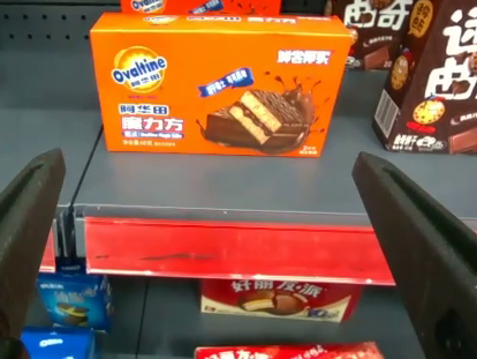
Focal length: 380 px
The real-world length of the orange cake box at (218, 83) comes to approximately 16.5 cm.
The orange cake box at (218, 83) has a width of 9.9 cm.
